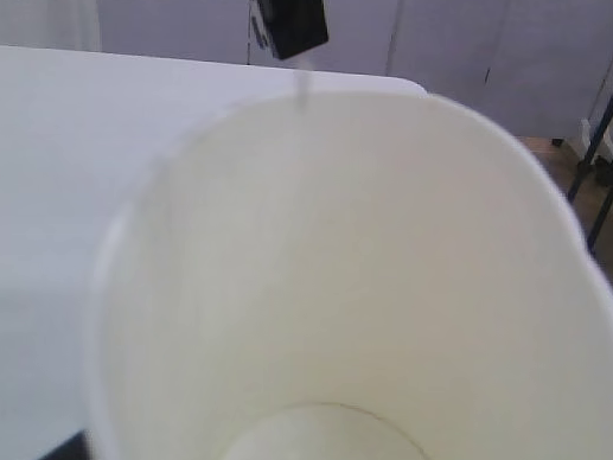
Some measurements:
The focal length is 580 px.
### How far back from the lens is pixel <20, 25>?
1.04 meters.

### Quick one: depth of pixel <398, 20>?
1.56 meters.

### Estimate how far from the lens pixel <557, 149> is.
2.03 meters.

### closest to cam between pixel <81, 38> and pixel <547, 38>?
Pixel <81, 38>.

